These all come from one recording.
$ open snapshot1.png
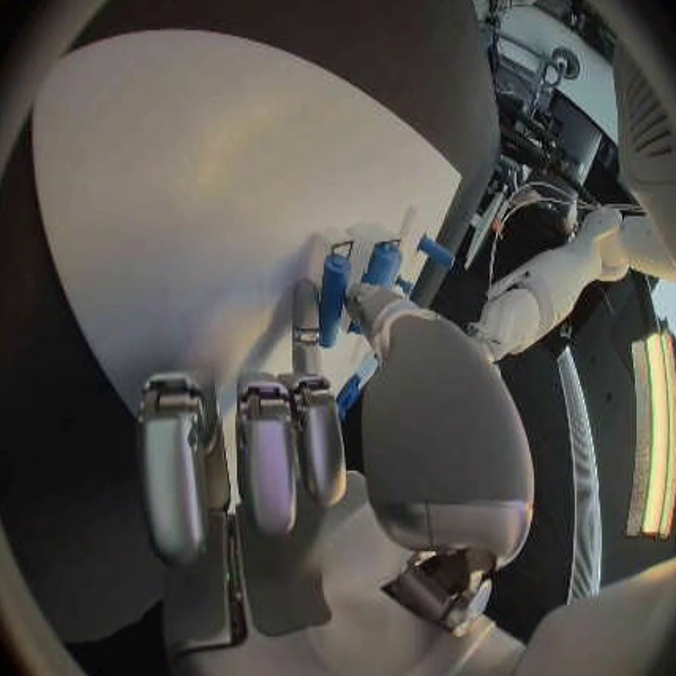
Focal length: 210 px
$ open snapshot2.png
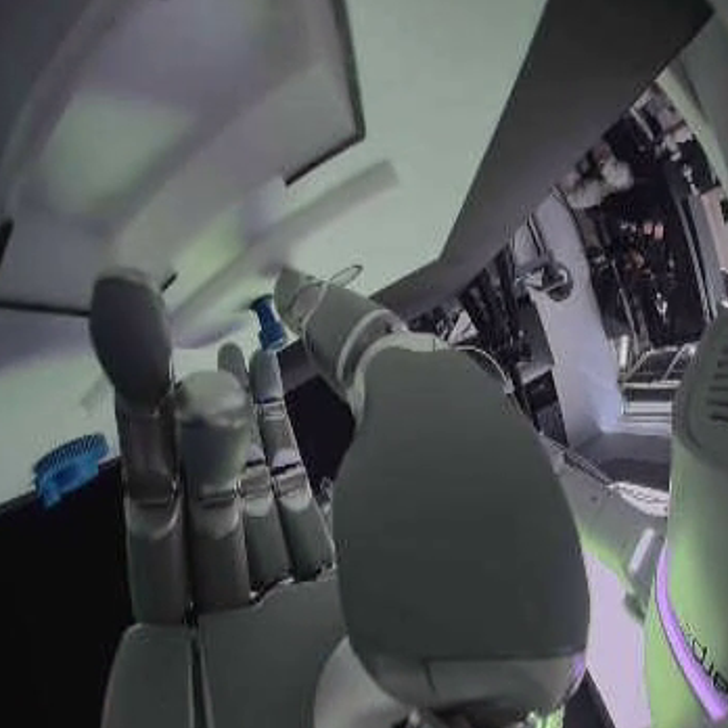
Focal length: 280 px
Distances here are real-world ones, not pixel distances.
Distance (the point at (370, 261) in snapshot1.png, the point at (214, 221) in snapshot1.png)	10 centimetres
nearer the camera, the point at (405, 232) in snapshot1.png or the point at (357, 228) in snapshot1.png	The point at (357, 228) in snapshot1.png
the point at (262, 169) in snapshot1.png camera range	7 centimetres
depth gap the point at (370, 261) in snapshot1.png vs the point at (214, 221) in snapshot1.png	7 centimetres
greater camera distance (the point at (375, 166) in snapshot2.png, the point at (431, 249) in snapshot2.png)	The point at (431, 249) in snapshot2.png
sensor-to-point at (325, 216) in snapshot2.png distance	10 centimetres
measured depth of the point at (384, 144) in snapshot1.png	12 centimetres
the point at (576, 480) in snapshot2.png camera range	40 centimetres
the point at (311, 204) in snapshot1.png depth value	10 centimetres
